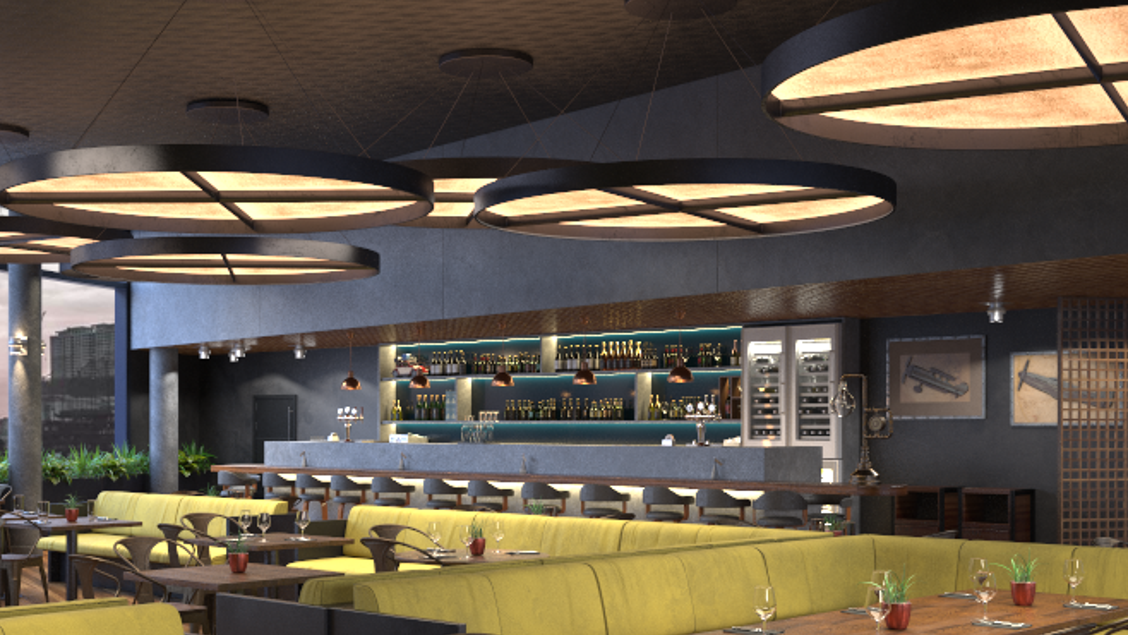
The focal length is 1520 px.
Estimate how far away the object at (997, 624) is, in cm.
638.2
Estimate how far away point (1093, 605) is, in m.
7.01
